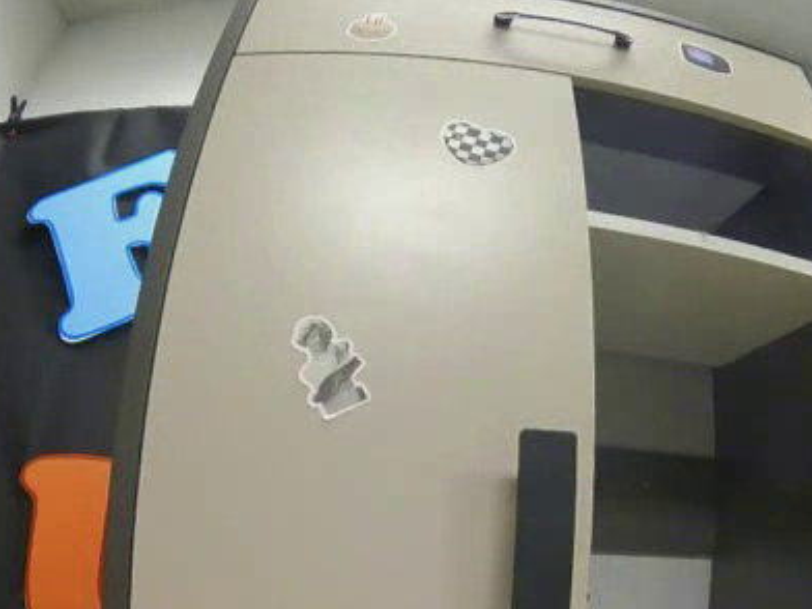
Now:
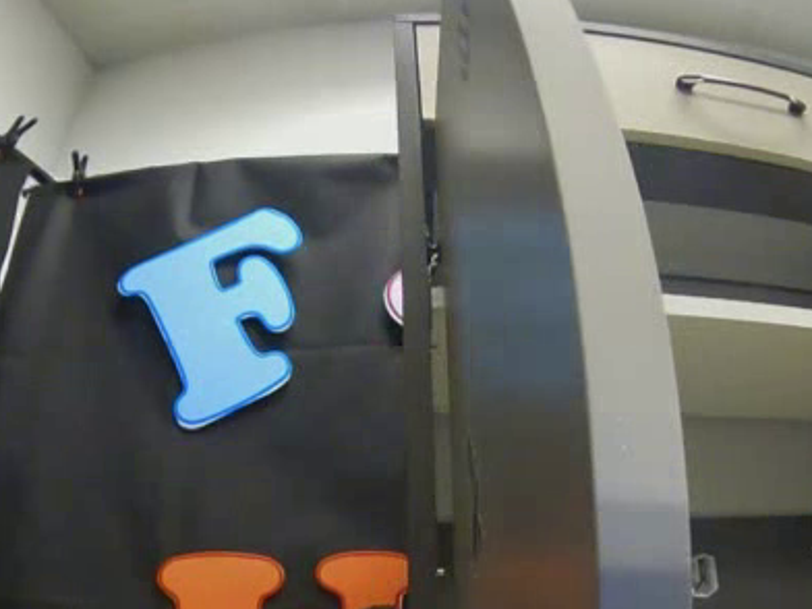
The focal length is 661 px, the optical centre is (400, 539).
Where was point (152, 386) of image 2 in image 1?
[42, 303]
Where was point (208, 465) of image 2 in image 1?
[80, 376]
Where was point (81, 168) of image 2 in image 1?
[18, 111]
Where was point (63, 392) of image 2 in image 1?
out of view
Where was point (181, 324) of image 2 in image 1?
[77, 249]
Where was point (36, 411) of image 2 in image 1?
out of view
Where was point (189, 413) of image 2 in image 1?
[71, 328]
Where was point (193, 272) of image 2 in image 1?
[96, 204]
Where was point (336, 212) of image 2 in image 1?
hidden
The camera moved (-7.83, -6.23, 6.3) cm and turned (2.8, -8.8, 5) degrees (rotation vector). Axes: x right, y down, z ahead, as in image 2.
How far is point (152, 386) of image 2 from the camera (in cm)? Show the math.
Same point in image 1: (42, 303)
Lens distortion: too large to triangulate
Depth by eye ≈ 73.3 cm
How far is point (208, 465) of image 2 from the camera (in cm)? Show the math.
Same point in image 1: (80, 376)
Lens distortion: too large to triangulate
Depth by eye ≈ 71.7 cm
